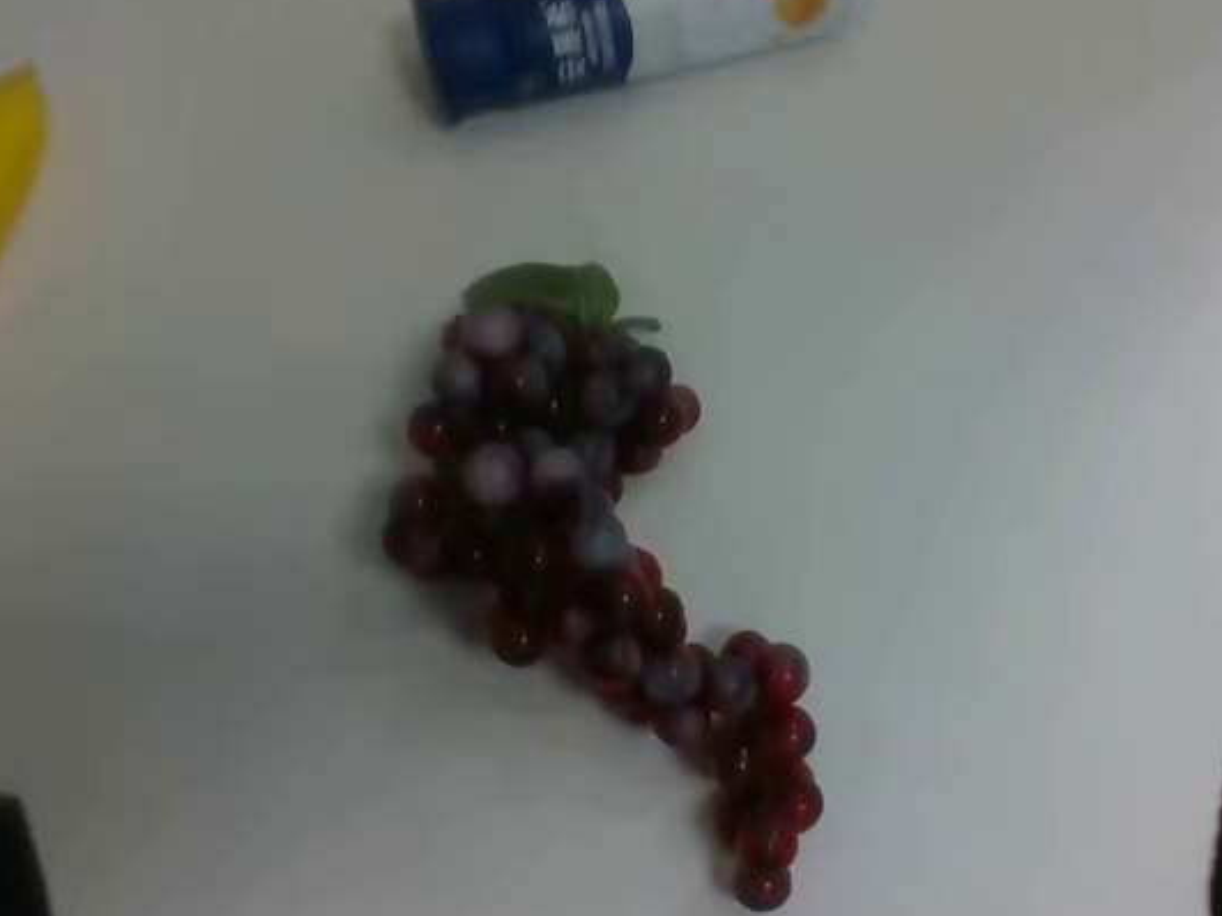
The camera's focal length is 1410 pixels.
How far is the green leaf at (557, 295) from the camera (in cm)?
52.3
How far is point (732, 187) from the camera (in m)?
0.54
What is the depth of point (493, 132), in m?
0.54
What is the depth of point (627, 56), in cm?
52.5
